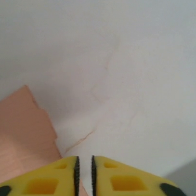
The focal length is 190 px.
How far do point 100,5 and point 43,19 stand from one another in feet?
0.148

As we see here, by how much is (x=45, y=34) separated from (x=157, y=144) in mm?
120

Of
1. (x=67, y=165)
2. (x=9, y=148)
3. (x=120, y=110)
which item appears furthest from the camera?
(x=120, y=110)

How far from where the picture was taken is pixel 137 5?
5.93 inches

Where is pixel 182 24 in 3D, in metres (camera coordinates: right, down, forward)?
(0.070, -0.060, 0.160)

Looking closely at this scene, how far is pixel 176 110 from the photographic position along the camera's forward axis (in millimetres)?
158

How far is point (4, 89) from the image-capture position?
126 millimetres

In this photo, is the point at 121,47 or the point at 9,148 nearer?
the point at 9,148

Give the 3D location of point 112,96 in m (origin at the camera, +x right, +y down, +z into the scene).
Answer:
(0.011, -0.001, 0.145)

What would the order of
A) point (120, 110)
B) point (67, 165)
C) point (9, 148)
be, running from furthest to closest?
point (120, 110) > point (9, 148) > point (67, 165)

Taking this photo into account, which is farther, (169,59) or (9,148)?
(169,59)

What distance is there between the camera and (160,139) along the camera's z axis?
154 mm

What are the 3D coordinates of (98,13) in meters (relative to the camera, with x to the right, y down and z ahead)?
(0.001, -0.064, 0.143)

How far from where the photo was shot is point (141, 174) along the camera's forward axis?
0.072 metres

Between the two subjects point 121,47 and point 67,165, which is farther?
point 121,47

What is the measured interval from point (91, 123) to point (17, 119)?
53 millimetres

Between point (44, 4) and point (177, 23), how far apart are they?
0.107 metres

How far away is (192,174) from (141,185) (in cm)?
11.6

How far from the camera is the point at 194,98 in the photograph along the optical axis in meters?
0.162

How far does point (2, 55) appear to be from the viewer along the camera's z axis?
0.412 feet

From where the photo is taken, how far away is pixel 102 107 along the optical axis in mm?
143

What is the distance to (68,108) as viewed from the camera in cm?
13.7
